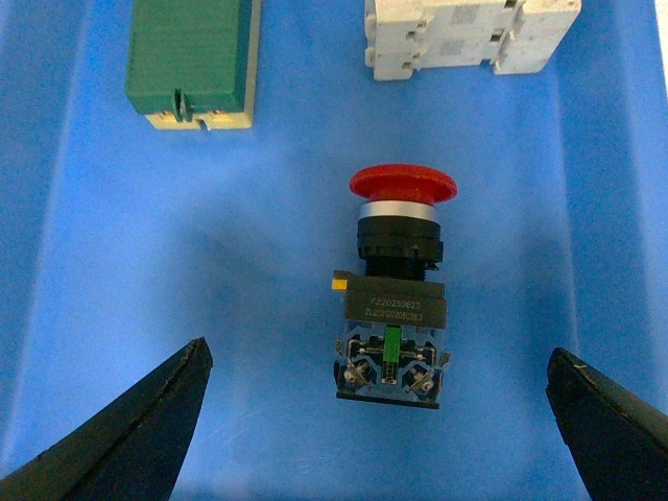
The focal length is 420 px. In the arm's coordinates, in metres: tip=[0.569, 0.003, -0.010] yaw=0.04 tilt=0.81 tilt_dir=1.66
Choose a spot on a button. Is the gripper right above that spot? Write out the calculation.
Button: at (397, 282)
Going straight down, the gripper lands at: (365, 352)
Gap right in the image: about 0.010 m
Gap up in the image: about 0.021 m
Image right, in the arm's axes = (cos(yaw), sin(yaw)) = (cos(0.04), sin(0.04)) = (0.999, 0.040)
Image up, in the arm's axes = (-sin(yaw), cos(yaw)) = (-0.040, 0.999)
Move = gap right * image right + gap up * image up = 0.010 * (0.999, 0.040) + 0.021 * (-0.040, 0.999) = (0.009, 0.021) m
New position = tip + move = (0.569, 0.003) + (0.009, 0.021) = (0.578, 0.024) m
Distance to move = sqrt(0.009^2 + 0.021^2) = 0.023 m
Lined up (within 0.02 m)? 0.023 >= 0.02, so no
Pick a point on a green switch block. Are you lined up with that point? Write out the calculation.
Green switch block: at (193, 63)
Going straight down, the gripper lands at: (365, 352)
Gap right in the image: about -0.065 m
Gap up in the image: about 0.104 m
Image right, in the arm's axes = (cos(yaw), sin(yaw)) = (cos(0.04), sin(0.04)) = (0.999, 0.040)
Image up, in the arm's axes = (-sin(yaw), cos(yaw)) = (-0.040, 0.999)
Move = gap right * image right + gap up * image up = -0.065 * (0.999, 0.040) + 0.104 * (-0.040, 0.999) = (-0.069, 0.101) m
New position = tip + move = (0.569, 0.003) + (-0.069, 0.101) = (0.500, 0.104) m
Distance to move = sqrt((-0.069)^2 + 0.101^2) = 0.122 m
Lined up (within 0.02 m)? 0.122 >= 0.02, so no
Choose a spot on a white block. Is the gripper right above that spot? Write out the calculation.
White block: at (470, 37)
Going straight down, the gripper lands at: (365, 352)
Gap right in the image: about 0.041 m
Gap up in the image: about 0.118 m
Image right, in the arm's axes = (cos(yaw), sin(yaw)) = (cos(0.04), sin(0.04)) = (0.999, 0.040)
Image up, in the arm's axes = (-sin(yaw), cos(yaw)) = (-0.040, 0.999)
Move = gap right * image right + gap up * image up = 0.041 * (0.999, 0.040) + 0.118 * (-0.040, 0.999) = (0.036, 0.120) m
New position = tip + move = (0.569, 0.003) + (0.036, 0.120) = (0.605, 0.123) m
Distance to move = sqrt(0.036^2 + 0.120^2) = 0.125 m
Lined up (within 0.02 m)? 0.125 >= 0.02, so no
